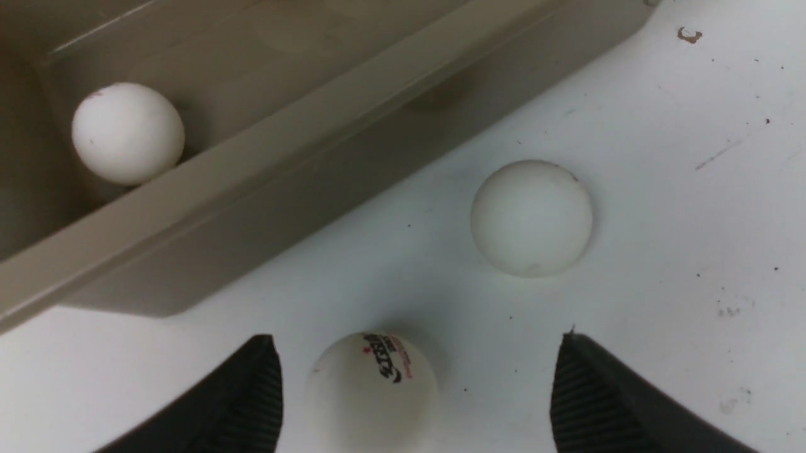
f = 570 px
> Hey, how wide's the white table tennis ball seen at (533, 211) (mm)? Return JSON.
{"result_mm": 39}
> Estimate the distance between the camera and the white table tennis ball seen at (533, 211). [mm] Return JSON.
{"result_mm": 179}
